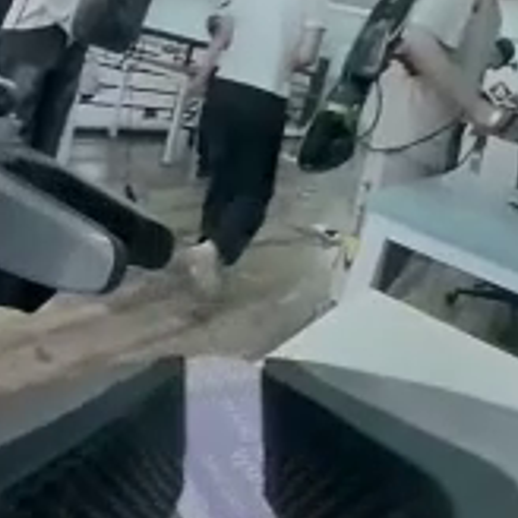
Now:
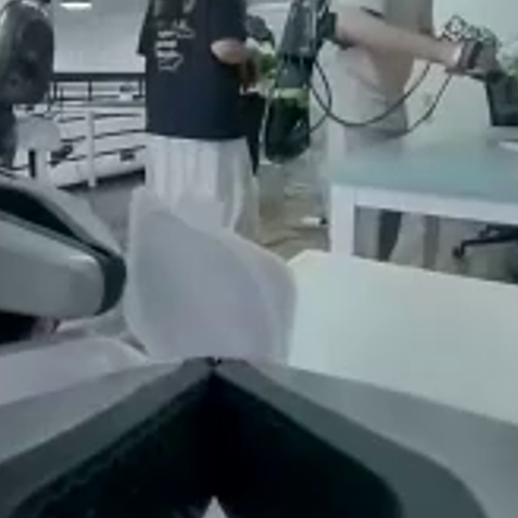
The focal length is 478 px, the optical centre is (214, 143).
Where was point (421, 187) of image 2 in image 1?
[446, 236]
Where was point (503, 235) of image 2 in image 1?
[498, 295]
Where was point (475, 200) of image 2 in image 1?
[493, 262]
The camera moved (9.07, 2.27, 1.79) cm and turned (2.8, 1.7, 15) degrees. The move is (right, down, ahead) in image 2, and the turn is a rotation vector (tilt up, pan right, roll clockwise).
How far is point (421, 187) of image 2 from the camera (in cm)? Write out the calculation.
In image 1: (446, 236)
Lens distortion: too large to triangulate
Depth ≈ 86.0 cm
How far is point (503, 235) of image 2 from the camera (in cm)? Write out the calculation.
In image 1: (498, 295)
Lens distortion: too large to triangulate
Depth ≈ 236.1 cm
